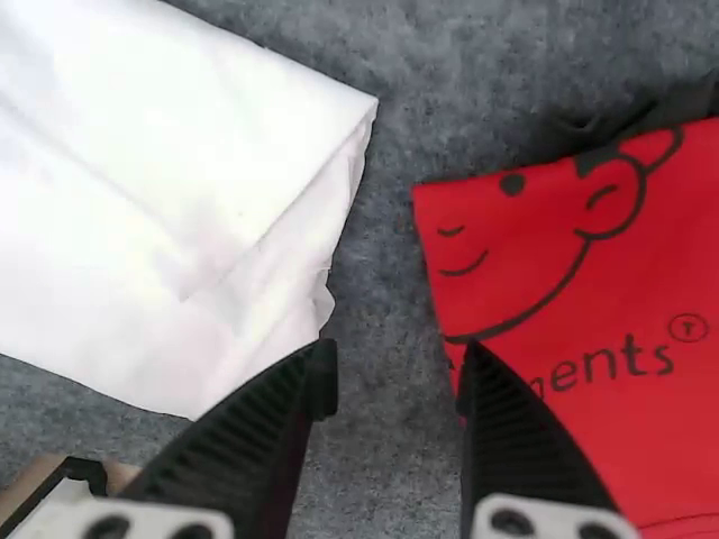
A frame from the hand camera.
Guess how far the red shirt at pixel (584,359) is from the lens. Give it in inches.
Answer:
7.1
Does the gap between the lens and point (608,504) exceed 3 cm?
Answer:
Yes.
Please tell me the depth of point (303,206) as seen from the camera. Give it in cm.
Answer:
17.2
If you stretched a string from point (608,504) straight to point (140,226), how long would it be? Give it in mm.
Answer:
161
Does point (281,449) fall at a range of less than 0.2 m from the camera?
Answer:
Yes.
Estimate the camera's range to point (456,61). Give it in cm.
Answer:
17.5
